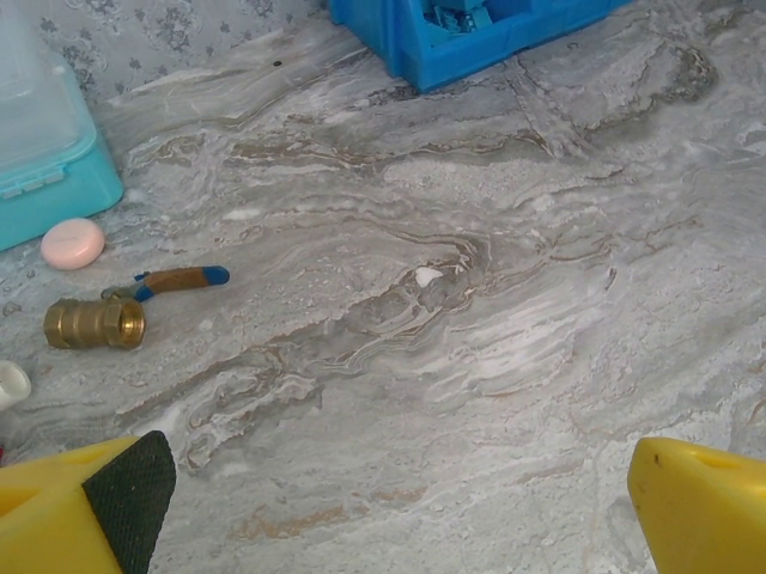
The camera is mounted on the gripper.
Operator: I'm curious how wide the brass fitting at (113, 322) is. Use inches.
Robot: ~1.3in
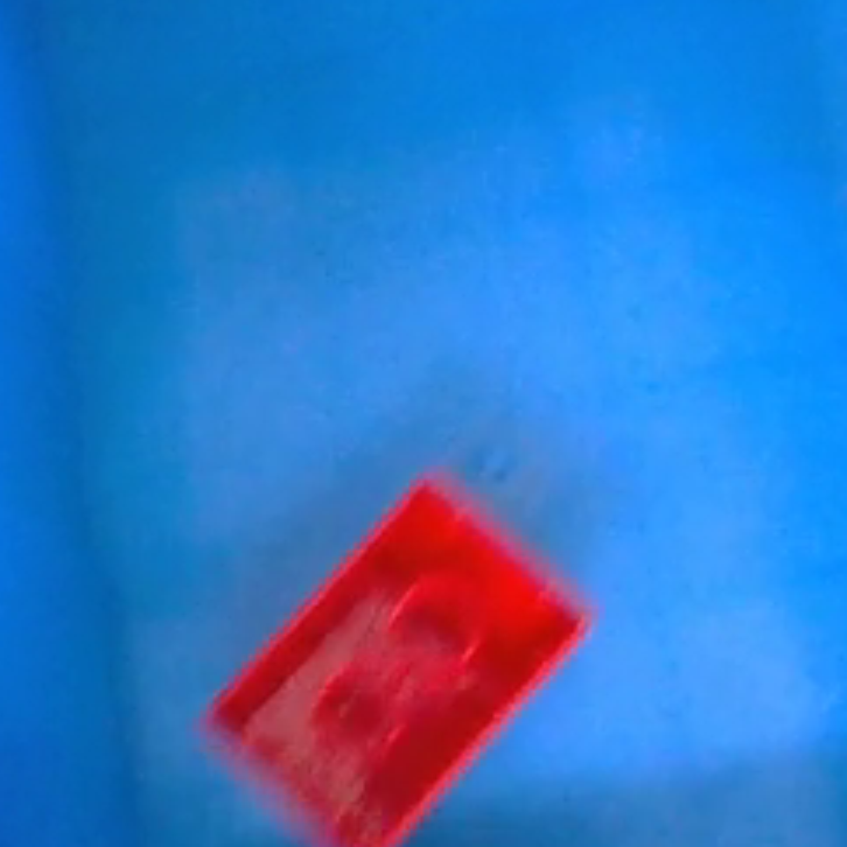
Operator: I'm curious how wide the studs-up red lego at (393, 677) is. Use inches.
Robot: ~1.3in
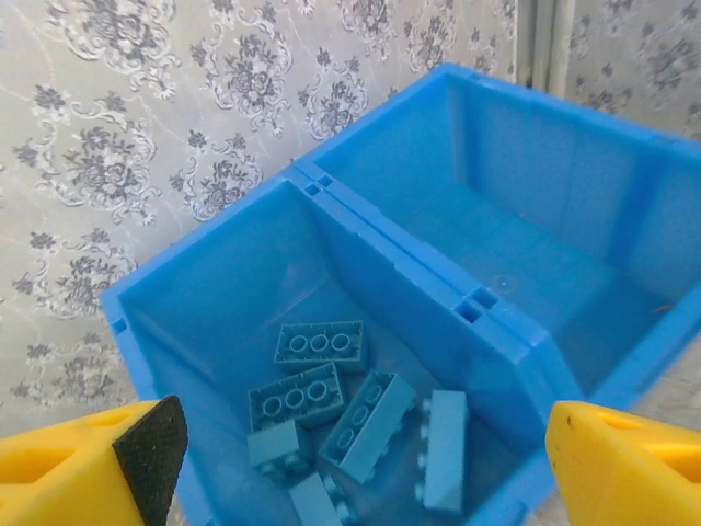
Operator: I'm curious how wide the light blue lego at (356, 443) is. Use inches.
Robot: ~1.2in
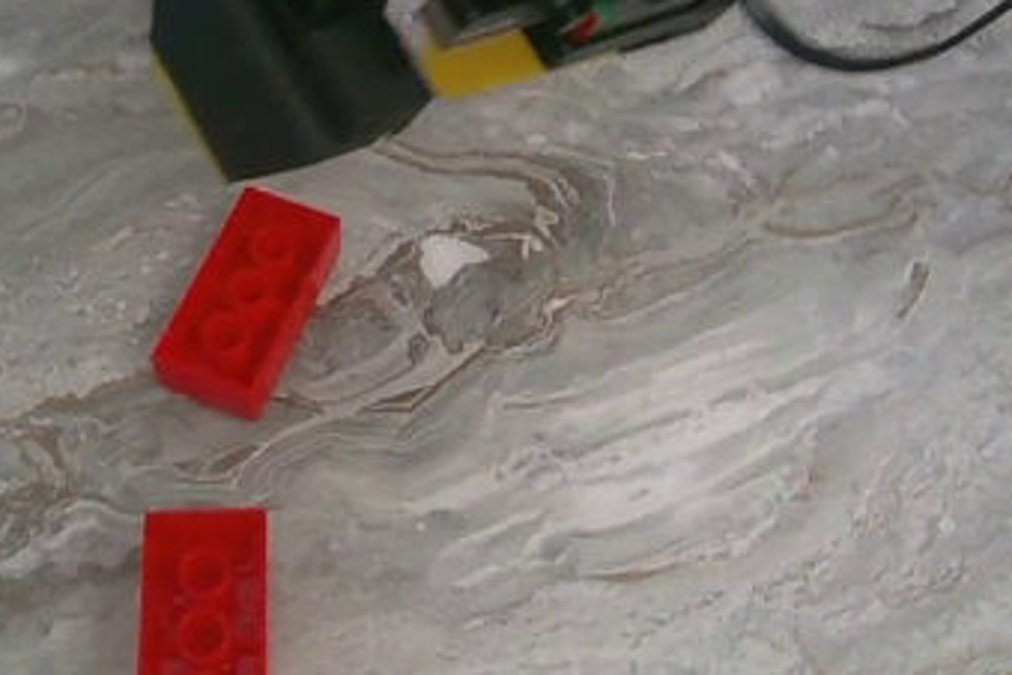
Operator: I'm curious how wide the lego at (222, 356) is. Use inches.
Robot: ~1.3in
